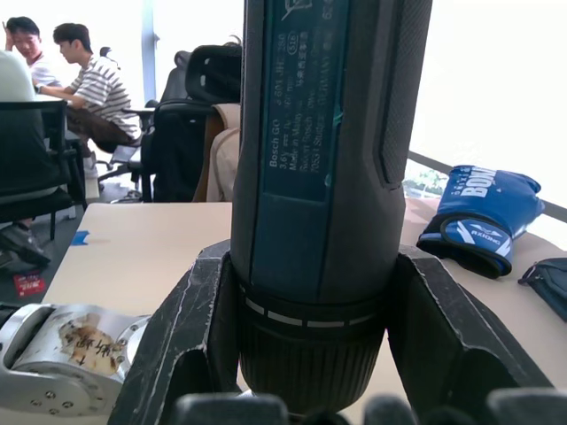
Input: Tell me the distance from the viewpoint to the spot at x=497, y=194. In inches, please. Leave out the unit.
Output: 22.8
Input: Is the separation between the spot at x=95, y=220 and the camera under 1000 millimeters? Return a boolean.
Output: True
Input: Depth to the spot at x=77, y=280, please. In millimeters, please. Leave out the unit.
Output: 376
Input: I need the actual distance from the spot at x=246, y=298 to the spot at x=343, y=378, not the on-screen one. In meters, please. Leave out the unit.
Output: 0.029
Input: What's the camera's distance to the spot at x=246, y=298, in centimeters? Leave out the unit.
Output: 7.6
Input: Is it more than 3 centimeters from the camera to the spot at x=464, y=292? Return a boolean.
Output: True
